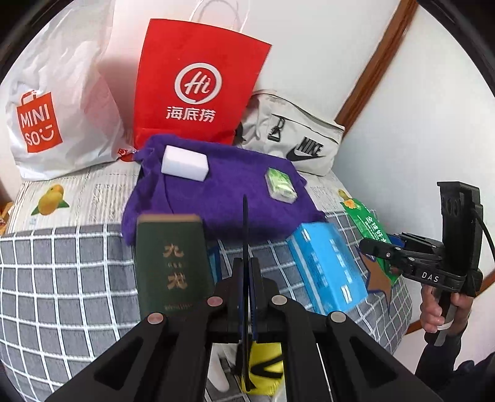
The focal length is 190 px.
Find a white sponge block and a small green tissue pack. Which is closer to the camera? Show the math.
White sponge block: at (184, 163), depth: about 30.3 cm
Small green tissue pack: at (280, 185), depth: about 37.4 cm
Depths: 30.3 < 37.4
Closer: white sponge block
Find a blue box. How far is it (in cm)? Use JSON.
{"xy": [324, 266], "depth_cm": 25.3}
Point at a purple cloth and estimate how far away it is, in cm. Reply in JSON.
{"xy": [229, 198], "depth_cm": 33.7}
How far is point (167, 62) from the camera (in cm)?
21.8
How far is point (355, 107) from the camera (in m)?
0.572
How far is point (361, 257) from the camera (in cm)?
38.8
